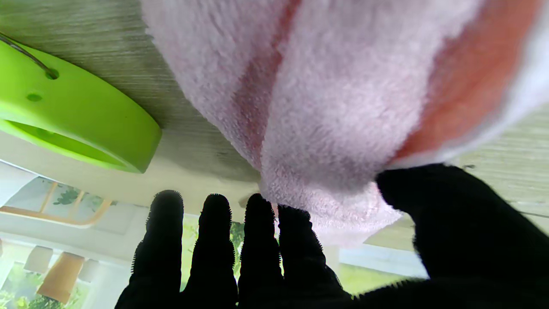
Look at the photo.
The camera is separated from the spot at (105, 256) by 44 cm.
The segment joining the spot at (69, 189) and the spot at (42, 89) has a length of 56 cm.
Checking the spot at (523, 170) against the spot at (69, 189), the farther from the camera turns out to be the spot at (69, 189).
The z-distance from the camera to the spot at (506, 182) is 11 cm.
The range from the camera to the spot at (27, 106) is 9 cm.
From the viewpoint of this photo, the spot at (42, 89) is 9 cm away.
